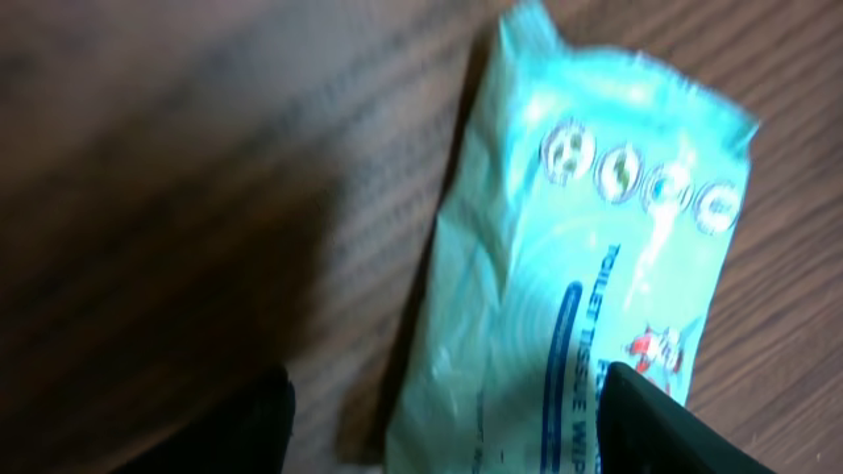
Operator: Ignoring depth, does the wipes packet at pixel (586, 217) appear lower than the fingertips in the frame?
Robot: no
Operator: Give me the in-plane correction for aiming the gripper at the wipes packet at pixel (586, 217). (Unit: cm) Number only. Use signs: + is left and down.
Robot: (-3.8, -3.4)
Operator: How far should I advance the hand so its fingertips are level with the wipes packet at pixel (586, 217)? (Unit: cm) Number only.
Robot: 1.8
